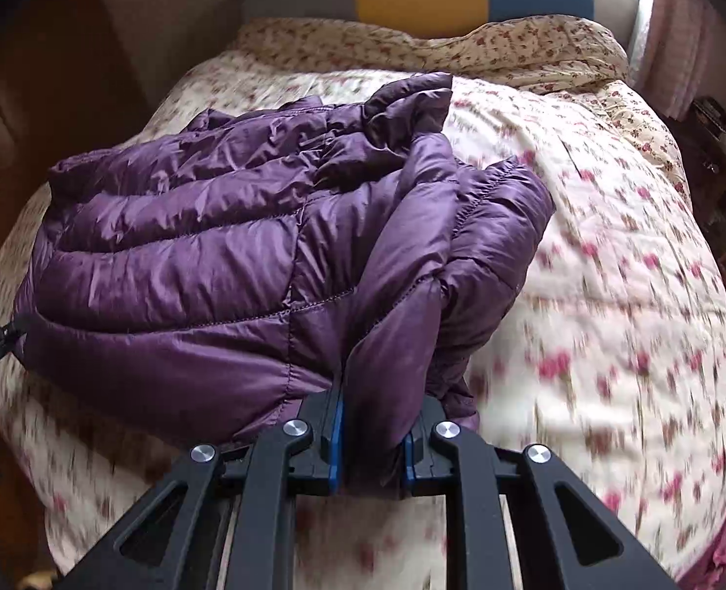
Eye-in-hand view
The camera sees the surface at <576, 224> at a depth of 22cm.
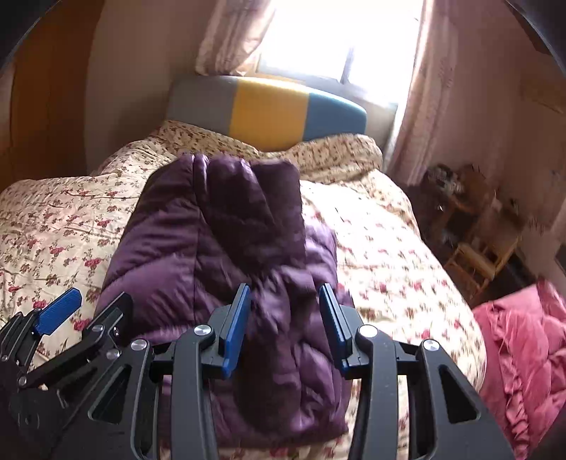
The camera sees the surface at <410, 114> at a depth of 107cm.
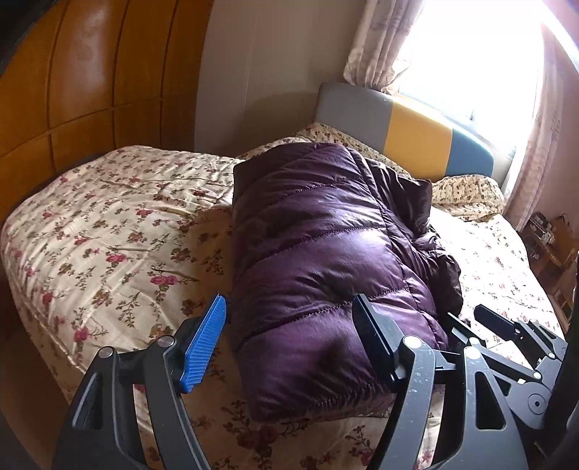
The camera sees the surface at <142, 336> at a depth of 16cm.
